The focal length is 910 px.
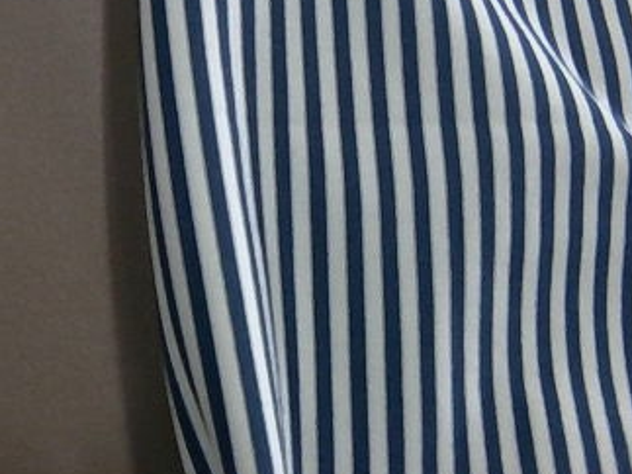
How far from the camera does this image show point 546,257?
0.627 ft

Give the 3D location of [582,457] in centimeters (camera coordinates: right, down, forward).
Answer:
(5.2, 4.3, 18.8)

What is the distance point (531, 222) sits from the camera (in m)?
0.19

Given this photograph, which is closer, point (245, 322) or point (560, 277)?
point (245, 322)

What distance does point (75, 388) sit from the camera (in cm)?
15.7

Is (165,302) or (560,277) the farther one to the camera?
(560,277)

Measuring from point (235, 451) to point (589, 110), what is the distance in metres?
0.10

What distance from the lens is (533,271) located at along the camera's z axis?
190 millimetres

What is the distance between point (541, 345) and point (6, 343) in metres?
0.10

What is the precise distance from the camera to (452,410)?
0.18m

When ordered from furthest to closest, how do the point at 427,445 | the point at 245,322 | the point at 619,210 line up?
the point at 619,210 → the point at 427,445 → the point at 245,322

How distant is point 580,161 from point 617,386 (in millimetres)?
47

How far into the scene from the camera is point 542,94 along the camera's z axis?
189 millimetres

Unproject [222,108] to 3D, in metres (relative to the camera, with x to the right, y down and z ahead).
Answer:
(-0.017, -0.023, 0.161)

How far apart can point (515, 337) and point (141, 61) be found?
0.09m

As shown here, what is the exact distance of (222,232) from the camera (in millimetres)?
154

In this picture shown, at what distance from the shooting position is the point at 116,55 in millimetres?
166

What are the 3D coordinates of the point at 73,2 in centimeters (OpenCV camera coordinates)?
(-4.5, -4.3, 16.4)

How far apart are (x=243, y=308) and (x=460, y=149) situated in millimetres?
60

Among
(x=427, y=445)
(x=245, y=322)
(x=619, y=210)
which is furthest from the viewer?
(x=619, y=210)

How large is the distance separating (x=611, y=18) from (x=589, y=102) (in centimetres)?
2.3

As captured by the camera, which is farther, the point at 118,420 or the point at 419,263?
the point at 419,263

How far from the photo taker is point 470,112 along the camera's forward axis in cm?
18.5
